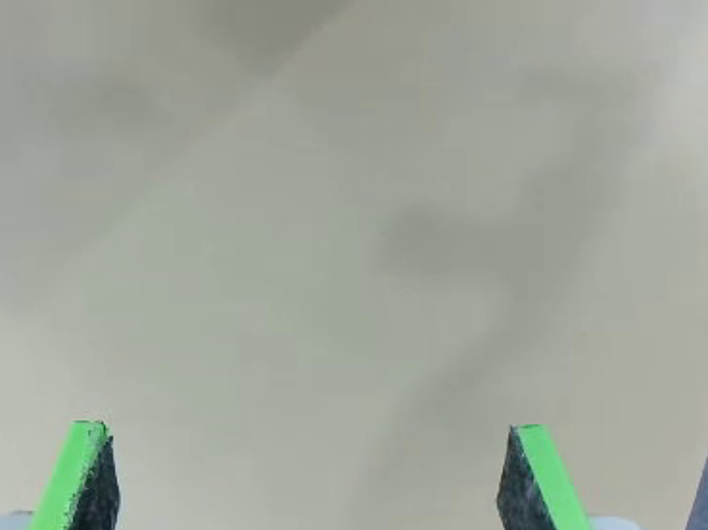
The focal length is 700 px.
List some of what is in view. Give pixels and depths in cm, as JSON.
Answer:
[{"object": "worktop", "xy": [290, 200], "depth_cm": 43.7}]

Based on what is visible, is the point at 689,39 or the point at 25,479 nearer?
the point at 25,479

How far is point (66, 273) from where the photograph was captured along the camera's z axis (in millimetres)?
420

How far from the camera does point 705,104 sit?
47.2 cm

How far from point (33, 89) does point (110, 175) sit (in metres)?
0.084

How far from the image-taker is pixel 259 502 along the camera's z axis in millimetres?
416

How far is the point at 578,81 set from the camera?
0.463 metres

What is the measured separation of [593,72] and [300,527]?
1.206 feet

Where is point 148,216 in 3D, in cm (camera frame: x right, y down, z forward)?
(-13.0, -3.1, 42.8)

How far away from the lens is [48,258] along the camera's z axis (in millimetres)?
420

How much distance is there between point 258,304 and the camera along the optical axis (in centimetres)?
42.8

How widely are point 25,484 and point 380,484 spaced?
23.1 centimetres

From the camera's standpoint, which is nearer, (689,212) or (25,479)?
(25,479)

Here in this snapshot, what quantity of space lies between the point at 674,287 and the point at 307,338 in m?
0.256

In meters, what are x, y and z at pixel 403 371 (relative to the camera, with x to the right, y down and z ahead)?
(0.031, 0.067, 0.432)

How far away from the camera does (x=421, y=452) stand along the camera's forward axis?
0.428 metres

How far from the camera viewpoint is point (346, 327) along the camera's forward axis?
0.432 meters
